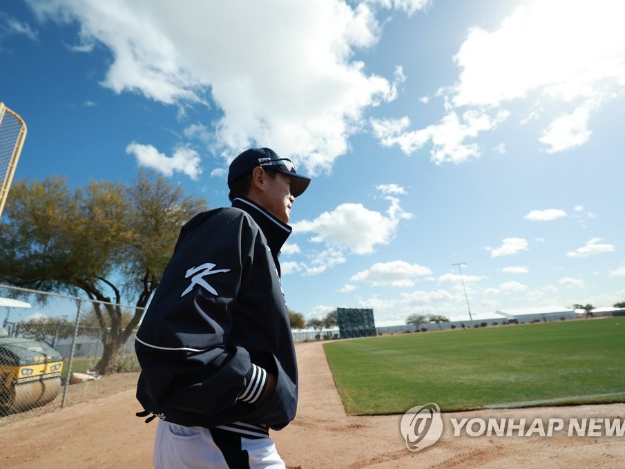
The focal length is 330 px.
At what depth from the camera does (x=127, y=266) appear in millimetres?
17474

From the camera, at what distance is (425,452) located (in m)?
4.09

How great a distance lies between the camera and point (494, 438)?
4317 millimetres

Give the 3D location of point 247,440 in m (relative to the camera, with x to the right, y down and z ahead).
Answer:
(-0.24, 0.77, 1.23)

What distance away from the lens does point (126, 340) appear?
53.9 ft

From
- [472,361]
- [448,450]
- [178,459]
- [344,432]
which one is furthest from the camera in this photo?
[472,361]

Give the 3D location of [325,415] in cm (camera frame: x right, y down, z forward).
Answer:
(24, 341, 628)

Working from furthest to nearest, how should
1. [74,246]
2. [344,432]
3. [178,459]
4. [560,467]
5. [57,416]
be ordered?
[74,246] → [57,416] → [344,432] → [560,467] → [178,459]

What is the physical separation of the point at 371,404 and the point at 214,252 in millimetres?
6586

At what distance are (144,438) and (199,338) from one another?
5796mm

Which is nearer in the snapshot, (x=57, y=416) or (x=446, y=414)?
(x=446, y=414)

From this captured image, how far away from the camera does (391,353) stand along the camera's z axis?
1899 cm

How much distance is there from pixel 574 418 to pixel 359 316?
70.1 m

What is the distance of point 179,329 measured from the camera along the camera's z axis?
100 cm

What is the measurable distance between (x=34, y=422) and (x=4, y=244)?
10938mm

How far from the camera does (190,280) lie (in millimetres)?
1112

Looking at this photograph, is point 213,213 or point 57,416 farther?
point 57,416

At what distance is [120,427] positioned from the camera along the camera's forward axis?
6160 millimetres

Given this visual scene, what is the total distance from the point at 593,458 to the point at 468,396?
3.09m

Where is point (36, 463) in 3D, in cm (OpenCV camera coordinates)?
(-385, 319, 454)

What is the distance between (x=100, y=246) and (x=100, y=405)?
888 cm

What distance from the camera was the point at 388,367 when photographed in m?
12.2

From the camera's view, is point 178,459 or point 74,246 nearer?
point 178,459
